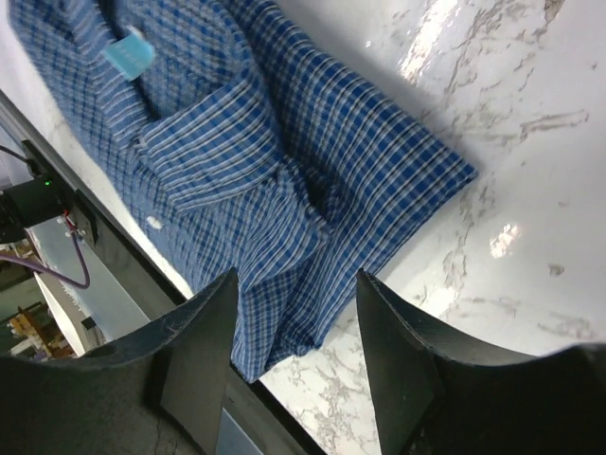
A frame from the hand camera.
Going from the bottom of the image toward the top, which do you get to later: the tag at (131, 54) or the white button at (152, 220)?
the tag
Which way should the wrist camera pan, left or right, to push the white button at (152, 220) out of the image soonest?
right
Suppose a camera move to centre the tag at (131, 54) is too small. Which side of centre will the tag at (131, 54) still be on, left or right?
left
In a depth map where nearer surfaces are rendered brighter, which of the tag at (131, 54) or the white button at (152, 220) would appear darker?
the white button
